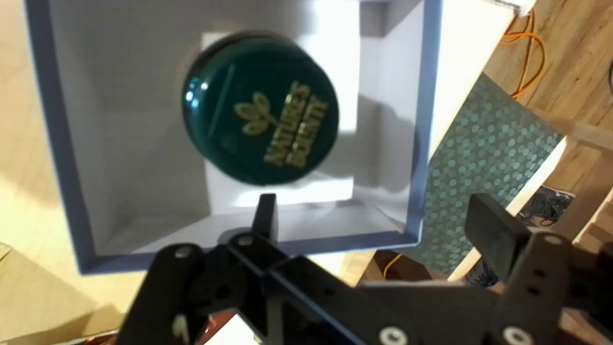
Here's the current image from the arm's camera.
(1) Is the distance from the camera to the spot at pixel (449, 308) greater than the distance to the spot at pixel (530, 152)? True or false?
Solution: false
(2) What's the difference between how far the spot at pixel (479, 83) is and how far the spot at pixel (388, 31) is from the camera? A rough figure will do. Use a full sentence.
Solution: Taking the spot at pixel (388, 31) as the reference, the spot at pixel (479, 83) is farther away by 0.45 metres.
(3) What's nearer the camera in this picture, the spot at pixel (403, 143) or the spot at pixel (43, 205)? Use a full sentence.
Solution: Of the spot at pixel (403, 143) and the spot at pixel (43, 205), the lower depth value goes to the spot at pixel (403, 143).
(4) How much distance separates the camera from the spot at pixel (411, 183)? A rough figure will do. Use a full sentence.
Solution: The depth of the spot at pixel (411, 183) is 0.19 metres.
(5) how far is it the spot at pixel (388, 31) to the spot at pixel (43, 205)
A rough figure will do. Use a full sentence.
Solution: Measured in 3D, the distance from the spot at pixel (388, 31) to the spot at pixel (43, 205) is 0.36 metres.
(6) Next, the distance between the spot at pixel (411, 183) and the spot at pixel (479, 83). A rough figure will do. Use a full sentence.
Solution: A straight line from the spot at pixel (411, 183) to the spot at pixel (479, 83) would be 0.55 metres long.
